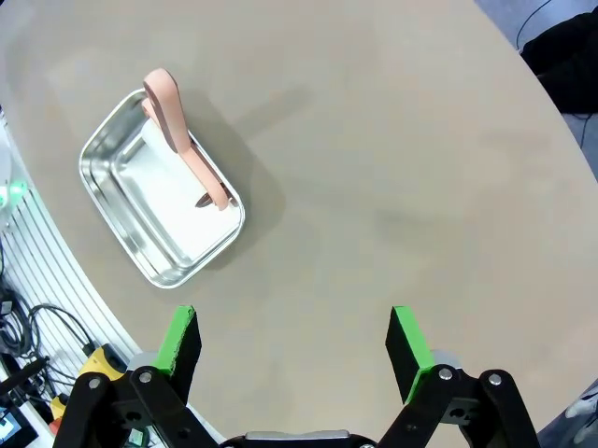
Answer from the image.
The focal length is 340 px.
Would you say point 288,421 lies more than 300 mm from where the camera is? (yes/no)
Yes
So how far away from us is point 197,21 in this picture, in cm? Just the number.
33.4
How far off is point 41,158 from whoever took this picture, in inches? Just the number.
14.7
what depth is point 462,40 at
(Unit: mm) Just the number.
308
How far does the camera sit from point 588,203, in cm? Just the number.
31.2
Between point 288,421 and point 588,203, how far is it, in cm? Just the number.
46.5
